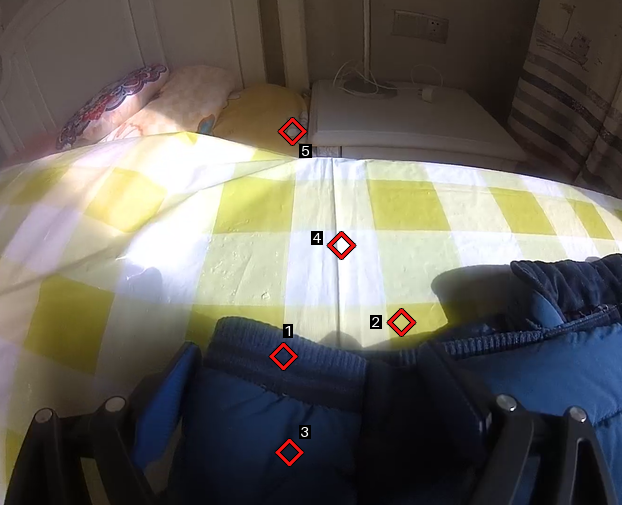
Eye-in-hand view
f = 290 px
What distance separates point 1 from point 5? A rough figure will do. Approx. 58 cm.
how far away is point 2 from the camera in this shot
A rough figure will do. Approx. 15 cm.
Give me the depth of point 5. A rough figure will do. Approx. 60 cm.
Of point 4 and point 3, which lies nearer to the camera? Point 3.
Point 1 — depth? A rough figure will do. Approx. 11 cm.
